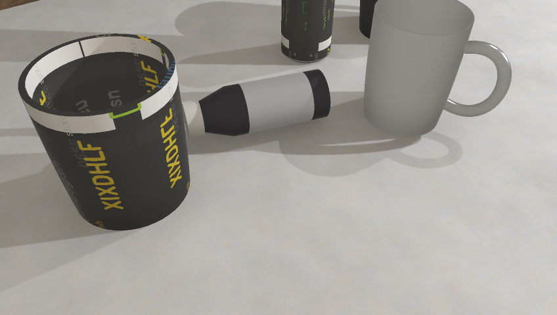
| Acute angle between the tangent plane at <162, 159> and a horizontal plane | 88 degrees |
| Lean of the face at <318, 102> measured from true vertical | 19 degrees |
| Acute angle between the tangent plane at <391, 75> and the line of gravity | 1 degree |
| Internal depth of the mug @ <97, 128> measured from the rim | 9.5 cm |
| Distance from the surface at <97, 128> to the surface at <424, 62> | 23.5 cm |
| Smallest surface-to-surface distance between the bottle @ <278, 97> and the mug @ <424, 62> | 3.4 cm |
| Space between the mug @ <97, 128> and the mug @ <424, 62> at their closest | 15.8 cm |
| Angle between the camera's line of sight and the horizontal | 43 degrees |
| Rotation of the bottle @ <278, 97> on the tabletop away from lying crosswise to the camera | 19 degrees |
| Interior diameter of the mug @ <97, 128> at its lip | 8.5 cm |
